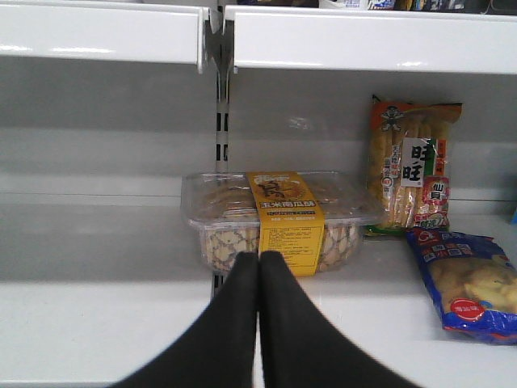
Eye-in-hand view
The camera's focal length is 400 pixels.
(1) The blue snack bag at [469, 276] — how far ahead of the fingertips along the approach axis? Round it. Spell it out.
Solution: Twenty-seven centimetres.
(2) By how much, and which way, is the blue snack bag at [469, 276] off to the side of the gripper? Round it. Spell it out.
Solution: Right: twenty-three centimetres.
